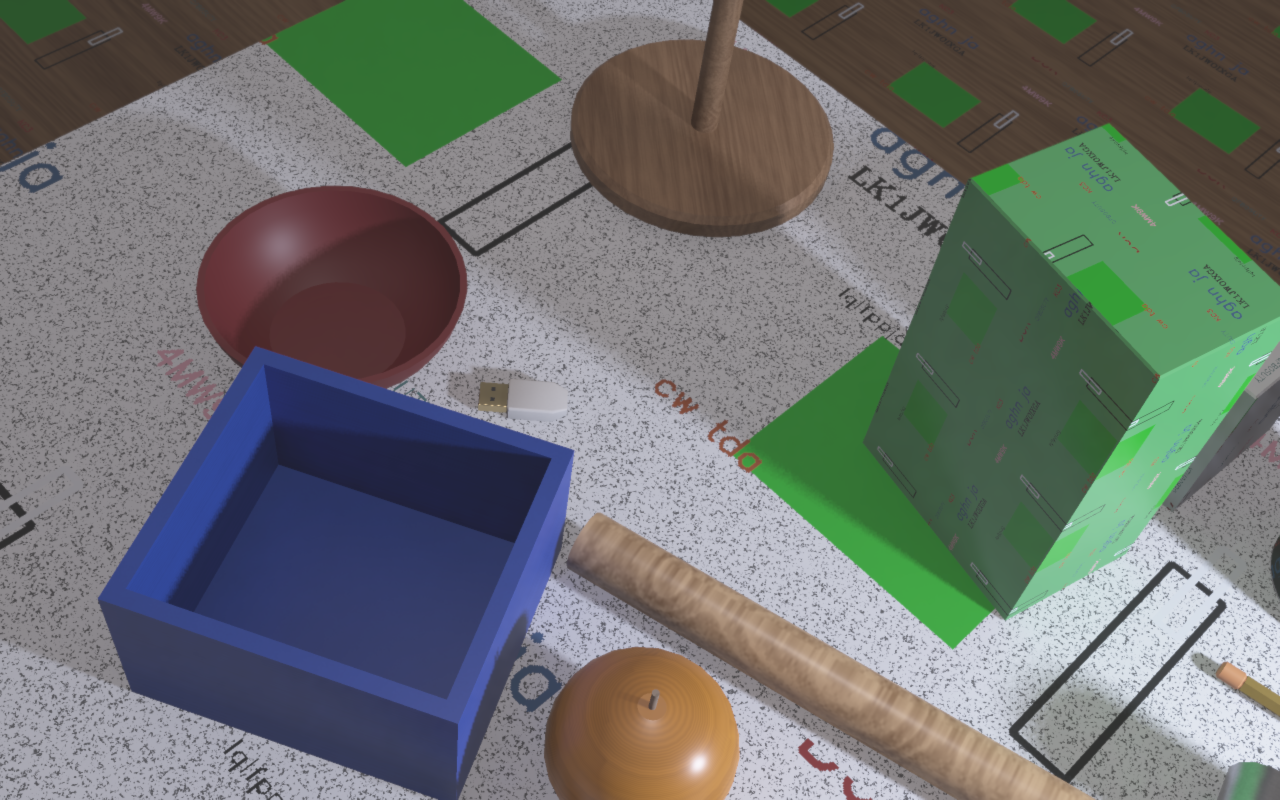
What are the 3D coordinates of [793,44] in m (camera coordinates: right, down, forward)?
(0.213, -0.494, 2.075)

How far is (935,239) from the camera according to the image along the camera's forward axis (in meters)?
0.712

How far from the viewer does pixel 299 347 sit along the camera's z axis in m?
0.628

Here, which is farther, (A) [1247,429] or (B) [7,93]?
(B) [7,93]

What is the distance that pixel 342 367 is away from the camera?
62.4 cm

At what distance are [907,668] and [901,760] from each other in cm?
4.7

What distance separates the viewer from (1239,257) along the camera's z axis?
1.639 feet

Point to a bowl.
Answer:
(334, 283)

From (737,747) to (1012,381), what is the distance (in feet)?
0.527

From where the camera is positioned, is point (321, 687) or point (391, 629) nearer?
point (321, 687)

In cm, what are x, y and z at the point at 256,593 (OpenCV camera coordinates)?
(-14.3, 7.2, 55.8)

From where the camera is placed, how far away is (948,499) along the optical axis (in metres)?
0.593

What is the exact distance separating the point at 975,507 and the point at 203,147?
387mm

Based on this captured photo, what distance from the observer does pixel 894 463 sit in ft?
2.028

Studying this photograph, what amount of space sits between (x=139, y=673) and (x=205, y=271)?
0.558ft

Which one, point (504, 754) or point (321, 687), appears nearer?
point (321, 687)

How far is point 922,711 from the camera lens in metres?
0.535

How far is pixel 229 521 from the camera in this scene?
558mm

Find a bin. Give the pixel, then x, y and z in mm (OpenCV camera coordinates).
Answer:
(343, 572), at (-113, 66, 568)
